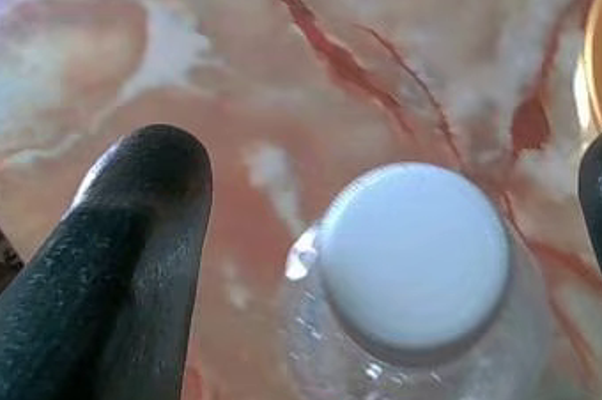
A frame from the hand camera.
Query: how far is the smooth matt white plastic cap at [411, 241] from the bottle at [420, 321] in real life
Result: 1.2 cm.
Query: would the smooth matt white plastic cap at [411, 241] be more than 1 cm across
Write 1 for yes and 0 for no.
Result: 1
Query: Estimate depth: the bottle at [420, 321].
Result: 10.3 cm.
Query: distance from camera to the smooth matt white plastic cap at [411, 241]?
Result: 10.8 cm.
